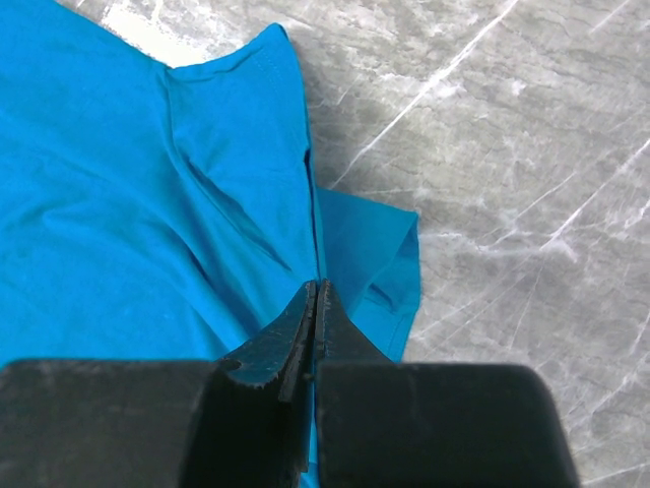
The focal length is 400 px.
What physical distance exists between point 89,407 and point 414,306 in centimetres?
23.2

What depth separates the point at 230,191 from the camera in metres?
0.24

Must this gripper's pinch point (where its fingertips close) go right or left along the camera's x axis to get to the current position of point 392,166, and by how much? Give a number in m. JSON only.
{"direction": "right", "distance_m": 0.041}

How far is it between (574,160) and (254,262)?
201 millimetres

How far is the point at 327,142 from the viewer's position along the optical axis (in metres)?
0.24

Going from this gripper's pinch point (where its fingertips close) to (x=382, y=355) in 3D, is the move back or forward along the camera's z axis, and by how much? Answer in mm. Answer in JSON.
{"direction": "back", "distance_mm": 67}

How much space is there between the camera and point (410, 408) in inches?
1.25

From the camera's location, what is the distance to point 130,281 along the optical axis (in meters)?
0.26

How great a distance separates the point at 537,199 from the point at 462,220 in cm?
4.6

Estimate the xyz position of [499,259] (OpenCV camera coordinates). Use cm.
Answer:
(10.3, 1.1, 24.6)

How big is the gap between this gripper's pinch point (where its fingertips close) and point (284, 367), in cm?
7.6

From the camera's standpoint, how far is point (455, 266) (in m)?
0.25

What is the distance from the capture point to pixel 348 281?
0.815 feet

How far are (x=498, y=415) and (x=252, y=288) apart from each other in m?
0.23

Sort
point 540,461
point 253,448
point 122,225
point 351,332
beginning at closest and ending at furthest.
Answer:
1. point 540,461
2. point 253,448
3. point 351,332
4. point 122,225

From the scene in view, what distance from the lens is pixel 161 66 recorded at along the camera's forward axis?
23.5cm

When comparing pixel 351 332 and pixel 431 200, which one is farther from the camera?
pixel 431 200

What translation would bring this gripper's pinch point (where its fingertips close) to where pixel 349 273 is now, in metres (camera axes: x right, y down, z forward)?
(0.016, 0.001, 0.099)

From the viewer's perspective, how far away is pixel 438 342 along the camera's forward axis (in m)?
0.26

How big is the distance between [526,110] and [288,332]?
20.6cm

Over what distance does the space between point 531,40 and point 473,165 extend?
7.5 cm

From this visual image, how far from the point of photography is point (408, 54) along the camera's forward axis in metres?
0.23

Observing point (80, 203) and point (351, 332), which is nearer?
point (351, 332)

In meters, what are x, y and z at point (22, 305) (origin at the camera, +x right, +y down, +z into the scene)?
(-0.212, 0.043, 0.271)

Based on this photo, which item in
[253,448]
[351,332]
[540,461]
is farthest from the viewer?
[351,332]

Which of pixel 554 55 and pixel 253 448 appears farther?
pixel 554 55

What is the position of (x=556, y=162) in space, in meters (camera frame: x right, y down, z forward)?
(0.131, -0.047, 0.234)
